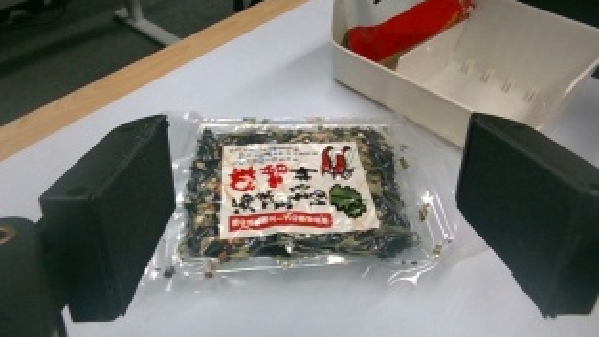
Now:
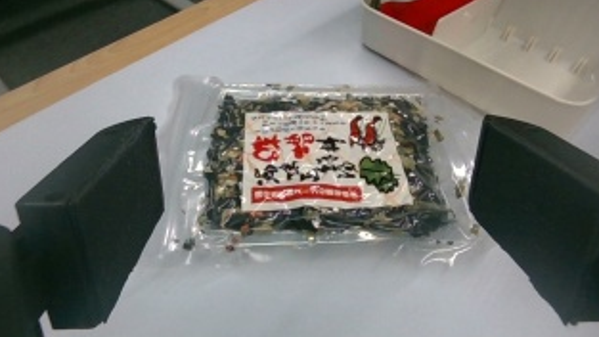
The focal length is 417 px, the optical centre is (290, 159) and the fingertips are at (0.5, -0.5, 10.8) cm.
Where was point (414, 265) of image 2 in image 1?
[382, 285]
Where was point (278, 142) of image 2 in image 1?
[254, 173]
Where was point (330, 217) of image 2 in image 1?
[302, 242]
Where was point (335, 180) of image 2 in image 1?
[307, 208]
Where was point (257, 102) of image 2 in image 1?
[234, 135]
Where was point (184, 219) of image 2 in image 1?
[165, 248]
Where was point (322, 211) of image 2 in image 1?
[295, 237]
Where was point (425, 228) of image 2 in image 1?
[391, 250]
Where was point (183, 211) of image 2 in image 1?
[164, 241]
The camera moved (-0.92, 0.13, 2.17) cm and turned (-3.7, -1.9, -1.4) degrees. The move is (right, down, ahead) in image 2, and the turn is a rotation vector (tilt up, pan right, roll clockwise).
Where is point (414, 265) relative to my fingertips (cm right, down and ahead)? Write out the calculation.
Same point in image 1: (382, 285)
Lens distortion: small
Corrected for the turn = (382, 285) rotated by (3.7, 1.9, 1.4) degrees = (392, 259)
Disparity in x = 392 - 414 = -22 px
Pixels from centre = 392 - 290 = 102 px
Depth = (focal length * move right - pixels from centre * move ahead) / disparity = (417 * (-0.92) - 102 * 2.17) / (-22) = (-383.64 - 221.34) / (-22) = -604.98 / (-22) = 27.5 cm
Right of the camera = (x - centre x) * depth / focal length = (414 - 290) * 27.5 / 417 = 8.2 cm
Down from the camera = (y - centre y) * depth / focal length = (265 - 159) * 27.5 / 417 = 7.0 cm
Offset = (right, down, depth) - fingertips = (8.2, 7.0, 27.5) - (0.5, -0.5, 10.8) = (7.7, 7.5, 16.7) cm
Is that point where the fingertips would close? no
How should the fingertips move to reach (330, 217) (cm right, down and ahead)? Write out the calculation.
Same point in image 1: (302, 242)
Lens distortion: small
Corrected for the turn = (302, 242) rotated by (3.7, 1.9, 1.4) degrees = (314, 215)
Disparity in x = 314 - 330 = -16 px
Pixels from centre = 314 - 290 = 24 px
Depth = (focal length * move right - pixels from centre * move ahead) / disparity = (417 * (-0.92) - 24 * 2.17) / (-16) = (-383.64 - 52.08) / (-16) = -435.72 / (-16) = 27.2 cm
Right of the camera = (x - centre x) * depth / focal length = (330 - 290) * 27.2 / 417 = 2.6 cm
Down from the camera = (y - centre y) * depth / focal length = (217 - 159) * 27.2 / 417 = 3.8 cm
Offset = (right, down, depth) - fingertips = (2.6, 3.8, 27.2) - (0.5, -0.5, 10.8) = (2.1, 4.3, 16.4) cm
Is that point where the fingertips would close? no
